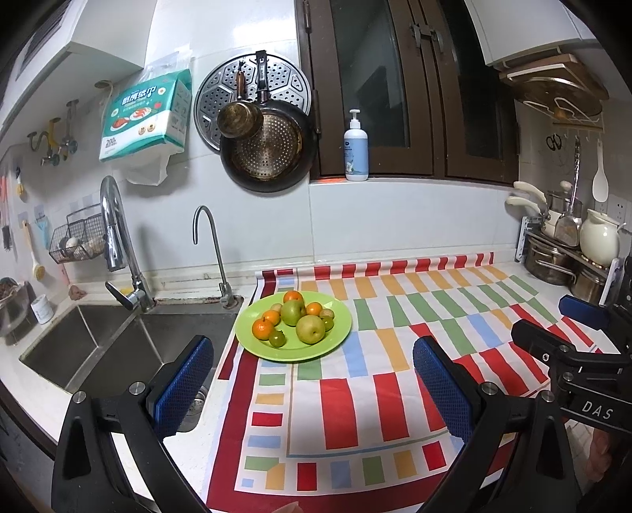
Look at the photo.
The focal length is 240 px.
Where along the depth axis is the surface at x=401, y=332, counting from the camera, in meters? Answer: ~0.418 m
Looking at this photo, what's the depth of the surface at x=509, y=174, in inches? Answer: ~23.6 in
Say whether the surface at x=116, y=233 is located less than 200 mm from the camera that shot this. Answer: no
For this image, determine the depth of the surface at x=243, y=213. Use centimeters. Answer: ~58.6 cm
